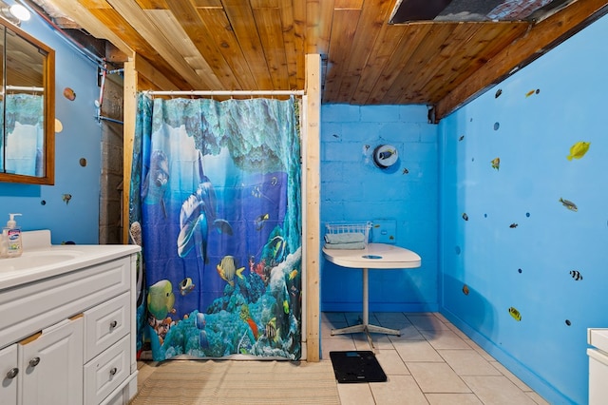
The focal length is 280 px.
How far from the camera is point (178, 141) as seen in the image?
74.6 inches

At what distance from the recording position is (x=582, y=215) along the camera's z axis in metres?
1.39

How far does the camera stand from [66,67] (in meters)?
1.65

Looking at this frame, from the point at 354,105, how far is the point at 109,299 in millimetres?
2676

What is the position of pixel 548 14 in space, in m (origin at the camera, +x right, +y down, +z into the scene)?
(1.35, -1.04, 1.52)

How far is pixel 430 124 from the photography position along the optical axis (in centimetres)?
296

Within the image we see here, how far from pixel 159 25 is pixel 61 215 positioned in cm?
129

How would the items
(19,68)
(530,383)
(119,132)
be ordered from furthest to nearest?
(119,132), (530,383), (19,68)

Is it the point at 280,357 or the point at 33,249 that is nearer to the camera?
the point at 33,249

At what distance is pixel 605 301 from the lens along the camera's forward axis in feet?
4.23

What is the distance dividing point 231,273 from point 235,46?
1564mm

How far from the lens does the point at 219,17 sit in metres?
1.60

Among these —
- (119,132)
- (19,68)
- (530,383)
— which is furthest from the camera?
(119,132)

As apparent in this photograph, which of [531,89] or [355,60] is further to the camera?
[355,60]

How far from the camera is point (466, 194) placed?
2439 millimetres

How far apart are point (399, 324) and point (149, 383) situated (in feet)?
6.81

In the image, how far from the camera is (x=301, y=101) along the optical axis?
1.98 metres

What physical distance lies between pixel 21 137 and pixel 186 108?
0.86 metres

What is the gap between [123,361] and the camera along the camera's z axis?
144cm

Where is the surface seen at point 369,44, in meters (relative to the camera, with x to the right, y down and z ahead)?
(0.44, -1.06, 1.85)

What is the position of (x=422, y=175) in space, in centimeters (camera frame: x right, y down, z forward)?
(127, -29, 295)

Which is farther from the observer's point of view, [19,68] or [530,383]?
[530,383]

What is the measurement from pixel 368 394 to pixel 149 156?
6.81 ft
